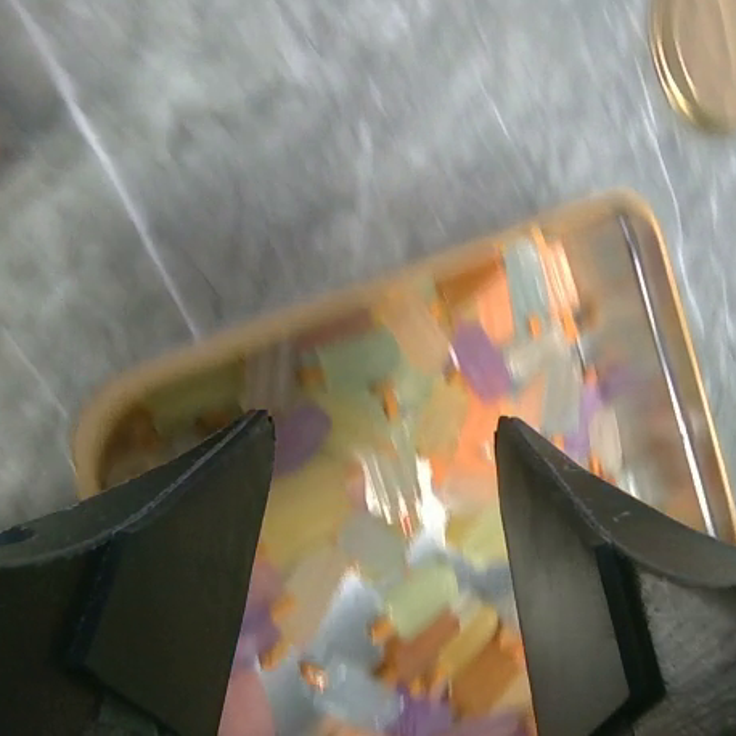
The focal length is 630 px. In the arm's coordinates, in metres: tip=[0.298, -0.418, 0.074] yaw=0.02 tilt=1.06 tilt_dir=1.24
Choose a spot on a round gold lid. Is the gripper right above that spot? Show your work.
Round gold lid: pixel (711, 29)
Going straight down, the gripper lands at: (312, 423)
Offset right in the image: about 0.200 m
Offset up in the image: about 0.187 m
Image right, in the arm's axes = (cos(yaw), sin(yaw)) = (cos(0.02), sin(0.02)) = (1.000, 0.020)
Image up, in the arm's axes = (-sin(yaw), cos(yaw)) = (-0.020, 1.000)
Move = offset right * image right + offset up * image up = 0.200 * (1.000, 0.020) + 0.187 * (-0.020, 1.000) = (0.196, 0.191) m
New position = tip + move = (0.298, -0.418) + (0.196, 0.191) = (0.494, -0.227) m
Length of the move = sqrt(0.196^2 + 0.191^2) = 0.274 m
Lined up (within 0.02 m)? 0.274 >= 0.02, so no
